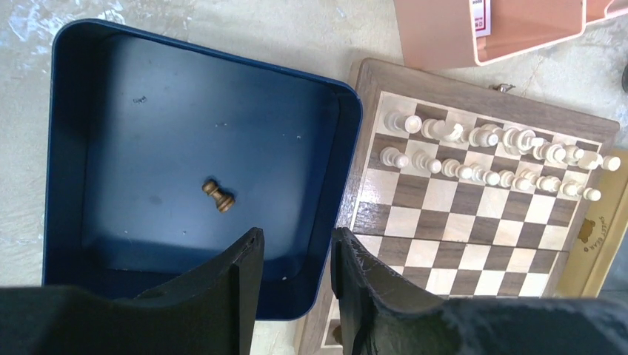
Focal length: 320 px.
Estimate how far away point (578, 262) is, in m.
0.350
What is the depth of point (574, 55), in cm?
31.3
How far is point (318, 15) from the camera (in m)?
0.248
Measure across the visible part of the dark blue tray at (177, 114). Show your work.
Real size ≈ 18.4 cm
Edge pixels: (49, 147), (338, 207)
Size in pixels = √((338 - 49)² + (207 - 147)²) = 295 px
